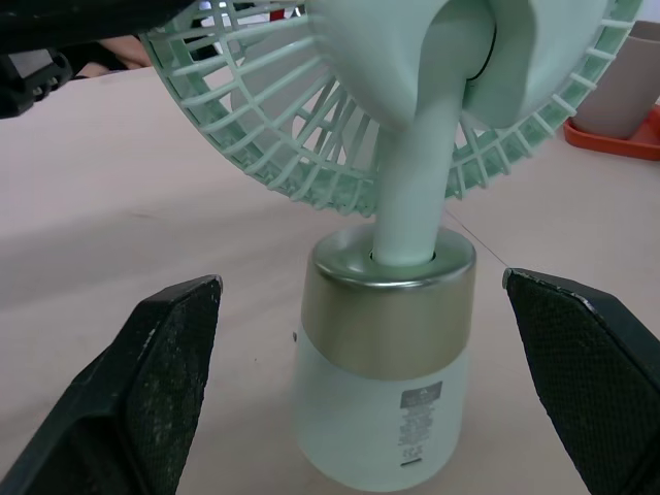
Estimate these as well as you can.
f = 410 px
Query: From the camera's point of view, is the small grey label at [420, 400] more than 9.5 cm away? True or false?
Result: True.
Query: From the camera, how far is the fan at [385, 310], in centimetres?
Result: 12.0
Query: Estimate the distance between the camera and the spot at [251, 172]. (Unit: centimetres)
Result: 11.0
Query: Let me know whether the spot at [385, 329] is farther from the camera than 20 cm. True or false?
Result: False.
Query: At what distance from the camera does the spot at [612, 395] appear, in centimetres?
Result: 6.3
